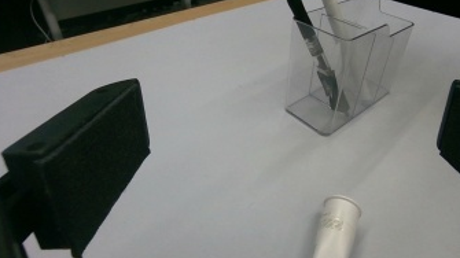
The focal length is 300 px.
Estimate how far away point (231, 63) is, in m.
0.397
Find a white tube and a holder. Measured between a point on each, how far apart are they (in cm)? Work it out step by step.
White tube: pixel (341, 210), depth ≈ 19.8 cm
Holder: pixel (363, 39), depth ≈ 24.3 cm
Gap in the image plane ≈ 12.7 cm
Depth gap = 24.3 - 19.8 = 4.5 cm
Distance = √(gap in the image plane² + depth gap²) = √(12.7² + 4.5²) = 13.5 cm
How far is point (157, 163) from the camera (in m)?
0.254
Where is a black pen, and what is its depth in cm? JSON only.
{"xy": [326, 72], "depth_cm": 25.7}
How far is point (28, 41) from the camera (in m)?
1.489
